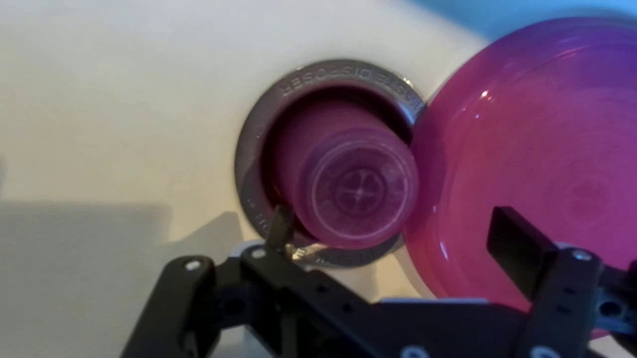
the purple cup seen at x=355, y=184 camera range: 15.8 cm
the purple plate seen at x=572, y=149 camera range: 19.8 cm
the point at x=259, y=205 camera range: 19.2 cm
